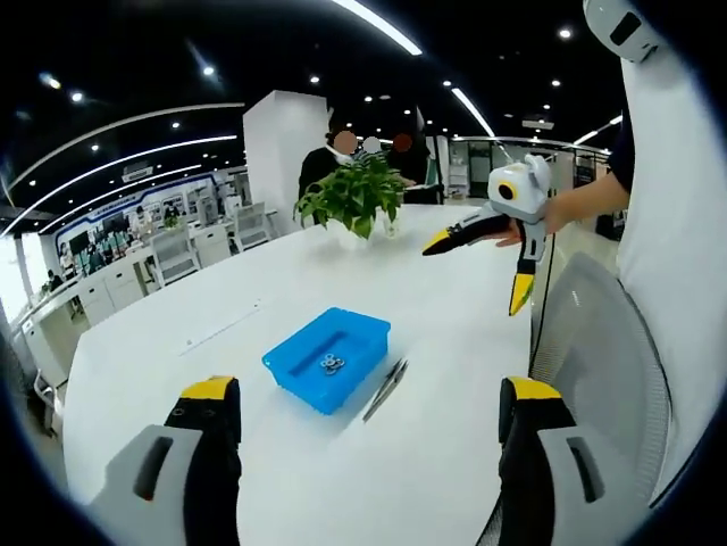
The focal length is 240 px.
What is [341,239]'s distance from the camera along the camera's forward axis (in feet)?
3.005

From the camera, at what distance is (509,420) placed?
69 millimetres

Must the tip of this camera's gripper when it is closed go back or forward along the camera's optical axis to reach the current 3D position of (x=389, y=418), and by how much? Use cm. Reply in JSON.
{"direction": "forward", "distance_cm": 14.0}

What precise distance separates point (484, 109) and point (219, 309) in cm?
568.1

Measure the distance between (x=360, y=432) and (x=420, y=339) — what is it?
19.7 cm

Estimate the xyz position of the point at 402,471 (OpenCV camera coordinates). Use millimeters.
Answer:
(37, 206, 184)

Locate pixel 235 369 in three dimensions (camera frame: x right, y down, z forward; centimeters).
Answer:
(-23.0, 16.8, 34.9)

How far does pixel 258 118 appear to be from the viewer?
2862mm

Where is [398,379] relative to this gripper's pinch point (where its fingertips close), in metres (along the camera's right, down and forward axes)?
(0.040, 0.092, 0.199)

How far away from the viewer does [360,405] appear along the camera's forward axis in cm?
27.8

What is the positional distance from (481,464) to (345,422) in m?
0.170

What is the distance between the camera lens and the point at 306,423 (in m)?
0.254

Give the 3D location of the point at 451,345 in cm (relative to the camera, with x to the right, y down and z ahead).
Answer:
(13.8, 11.9, 36.5)

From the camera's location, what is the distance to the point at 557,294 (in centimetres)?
34.8

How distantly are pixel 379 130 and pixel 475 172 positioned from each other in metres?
2.422

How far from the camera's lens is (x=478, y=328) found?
1.292 ft

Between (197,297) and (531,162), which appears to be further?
(197,297)

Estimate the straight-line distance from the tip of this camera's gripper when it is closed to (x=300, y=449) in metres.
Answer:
0.196

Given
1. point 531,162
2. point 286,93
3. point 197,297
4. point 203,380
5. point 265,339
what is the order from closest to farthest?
point 531,162
point 203,380
point 265,339
point 197,297
point 286,93

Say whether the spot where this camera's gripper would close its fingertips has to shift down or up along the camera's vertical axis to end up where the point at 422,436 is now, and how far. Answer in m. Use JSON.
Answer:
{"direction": "down", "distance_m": 0.128}

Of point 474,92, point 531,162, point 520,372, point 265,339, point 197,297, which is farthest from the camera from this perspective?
point 474,92

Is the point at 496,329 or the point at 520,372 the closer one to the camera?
the point at 520,372

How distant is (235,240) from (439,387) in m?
2.860

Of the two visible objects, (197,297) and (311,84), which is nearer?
(197,297)

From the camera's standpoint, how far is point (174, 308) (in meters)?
0.571

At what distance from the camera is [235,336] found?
43.9 centimetres

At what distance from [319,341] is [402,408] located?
0.611 ft
